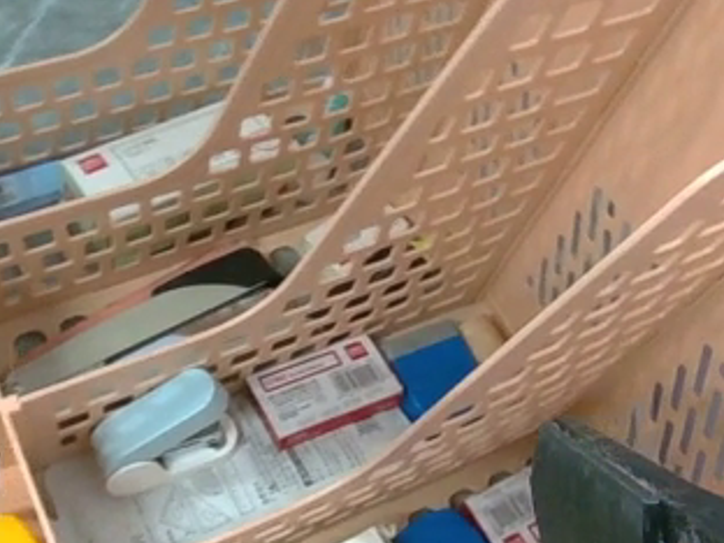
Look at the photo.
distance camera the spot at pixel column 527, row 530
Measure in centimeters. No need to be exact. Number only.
44

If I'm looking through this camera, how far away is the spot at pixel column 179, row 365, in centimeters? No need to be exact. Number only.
39

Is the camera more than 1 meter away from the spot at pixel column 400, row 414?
No.

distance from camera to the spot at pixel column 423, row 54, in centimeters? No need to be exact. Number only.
43

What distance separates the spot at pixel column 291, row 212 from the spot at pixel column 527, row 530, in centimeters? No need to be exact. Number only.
20

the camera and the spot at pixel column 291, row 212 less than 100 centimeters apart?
Yes.

